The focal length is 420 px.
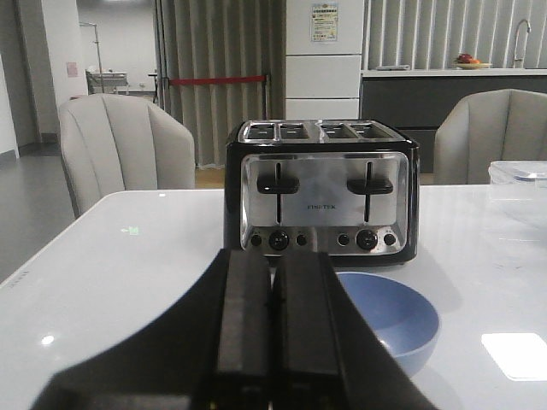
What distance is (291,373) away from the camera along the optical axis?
71mm

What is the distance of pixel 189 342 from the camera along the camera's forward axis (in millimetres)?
75

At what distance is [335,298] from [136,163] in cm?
151.1

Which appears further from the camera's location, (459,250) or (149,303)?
(459,250)

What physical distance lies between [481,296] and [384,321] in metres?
0.157

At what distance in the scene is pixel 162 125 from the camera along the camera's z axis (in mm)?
1564

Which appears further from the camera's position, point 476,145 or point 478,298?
point 476,145

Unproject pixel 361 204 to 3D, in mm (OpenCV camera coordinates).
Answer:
(112, 24, 539)

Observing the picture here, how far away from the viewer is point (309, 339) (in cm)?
8.0

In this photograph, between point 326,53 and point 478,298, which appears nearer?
point 478,298

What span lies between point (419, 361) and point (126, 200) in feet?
2.241

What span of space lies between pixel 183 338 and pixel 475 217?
772 millimetres

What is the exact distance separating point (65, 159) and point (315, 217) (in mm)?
999

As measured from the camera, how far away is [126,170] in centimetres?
149.6

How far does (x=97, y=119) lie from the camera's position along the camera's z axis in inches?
56.18

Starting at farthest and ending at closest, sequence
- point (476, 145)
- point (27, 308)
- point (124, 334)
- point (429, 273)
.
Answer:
1. point (476, 145)
2. point (429, 273)
3. point (27, 308)
4. point (124, 334)

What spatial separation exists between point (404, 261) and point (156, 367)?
20.84 inches

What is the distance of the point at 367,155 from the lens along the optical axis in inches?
20.43

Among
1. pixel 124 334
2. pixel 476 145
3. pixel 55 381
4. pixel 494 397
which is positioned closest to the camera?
pixel 55 381

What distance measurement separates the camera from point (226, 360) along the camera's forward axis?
0.075m

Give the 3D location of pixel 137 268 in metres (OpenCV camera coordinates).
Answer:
(-0.188, 0.113, 0.577)

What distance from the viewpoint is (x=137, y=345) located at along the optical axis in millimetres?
73

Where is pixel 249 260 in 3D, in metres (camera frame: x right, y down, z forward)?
(-0.007, 0.020, 0.114)
